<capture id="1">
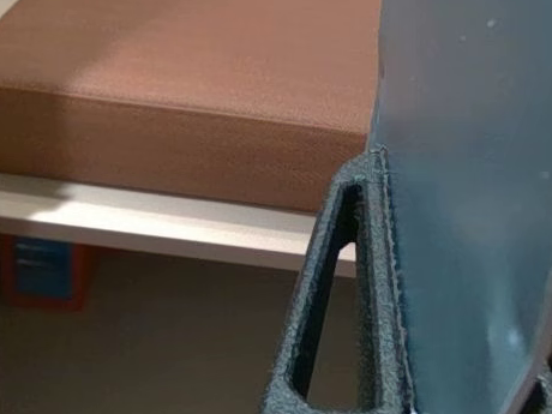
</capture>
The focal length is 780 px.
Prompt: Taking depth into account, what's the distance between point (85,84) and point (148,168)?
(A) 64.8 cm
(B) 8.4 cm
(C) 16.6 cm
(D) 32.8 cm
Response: (B) 8.4 cm

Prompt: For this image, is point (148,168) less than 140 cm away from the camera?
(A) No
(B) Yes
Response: (B) Yes

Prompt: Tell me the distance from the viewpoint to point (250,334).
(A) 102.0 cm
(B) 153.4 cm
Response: (A) 102.0 cm

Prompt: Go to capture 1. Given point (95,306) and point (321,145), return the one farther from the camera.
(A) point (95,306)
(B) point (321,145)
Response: (A) point (95,306)

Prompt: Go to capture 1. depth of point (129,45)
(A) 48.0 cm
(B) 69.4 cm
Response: (B) 69.4 cm

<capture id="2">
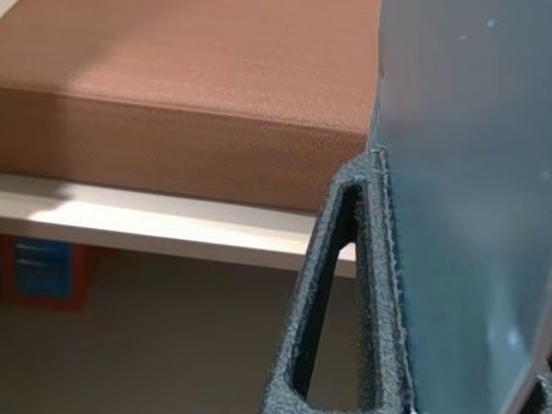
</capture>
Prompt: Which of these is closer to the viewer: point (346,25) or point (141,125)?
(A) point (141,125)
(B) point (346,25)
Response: (A) point (141,125)

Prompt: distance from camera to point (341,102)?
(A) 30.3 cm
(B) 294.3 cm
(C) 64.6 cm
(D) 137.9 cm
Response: (C) 64.6 cm

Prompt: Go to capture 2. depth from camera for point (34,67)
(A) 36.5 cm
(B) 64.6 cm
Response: (B) 64.6 cm

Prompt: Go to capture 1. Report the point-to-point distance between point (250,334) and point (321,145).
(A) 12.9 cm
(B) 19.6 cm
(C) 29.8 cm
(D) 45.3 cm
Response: (D) 45.3 cm

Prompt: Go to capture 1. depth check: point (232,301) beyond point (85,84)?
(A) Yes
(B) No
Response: (A) Yes

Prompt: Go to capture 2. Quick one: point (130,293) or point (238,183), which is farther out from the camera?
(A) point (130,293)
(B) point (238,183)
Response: (A) point (130,293)

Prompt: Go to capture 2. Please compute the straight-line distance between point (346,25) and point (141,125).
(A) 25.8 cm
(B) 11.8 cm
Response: (A) 25.8 cm

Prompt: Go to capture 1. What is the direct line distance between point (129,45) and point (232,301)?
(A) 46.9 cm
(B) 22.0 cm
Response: (A) 46.9 cm

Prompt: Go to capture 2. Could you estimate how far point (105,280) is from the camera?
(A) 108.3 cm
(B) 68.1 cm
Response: (A) 108.3 cm

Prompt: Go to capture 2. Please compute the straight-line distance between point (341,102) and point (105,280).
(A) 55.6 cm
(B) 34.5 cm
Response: (A) 55.6 cm

